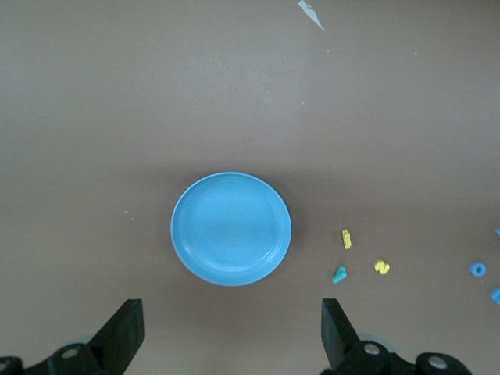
**Question:** With a tolerance of 2 cm, is the gripper pointed at the blue plate at (231, 223)?
A: No
B: Yes
**Answer:** A

**Question:** Along the gripper's pointing direction, would the blue plate at (231, 223) lie beyond a 60 cm advance?
A: Yes
B: No
**Answer:** B

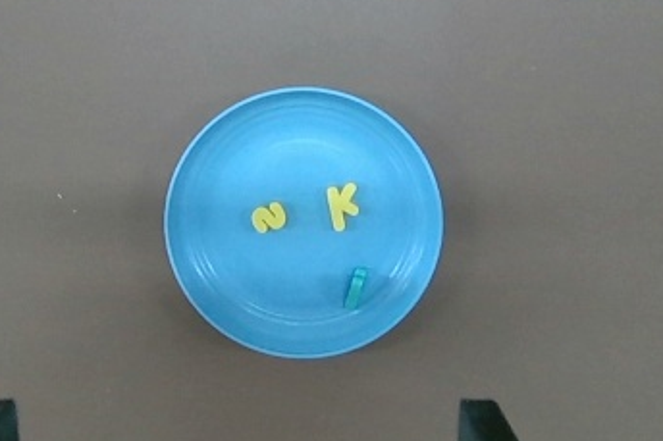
**Question:** Along the gripper's pointing direction, would the blue plate at (270, 287) lie beyond a 74 cm advance?
A: Yes
B: No
**Answer:** B

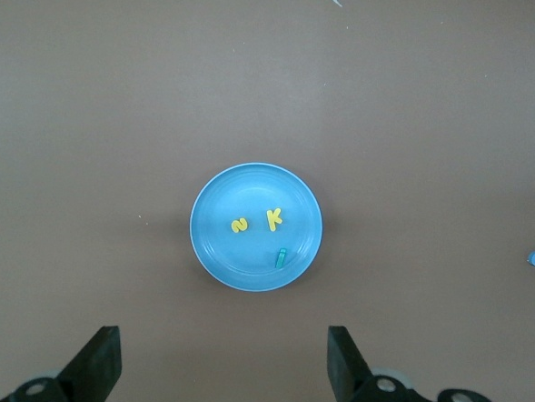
**Question:** Along the gripper's pointing direction, would the blue plate at (251, 257) lie beyond a 30 cm advance?
A: Yes
B: No
**Answer:** A

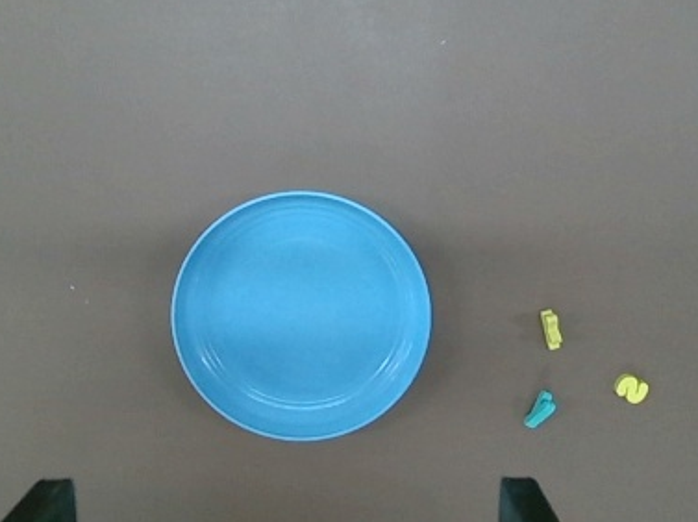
**Question:** Along the gripper's pointing direction, would the blue plate at (302, 308) lie beyond a 66 cm advance?
A: No
B: Yes
**Answer:** A

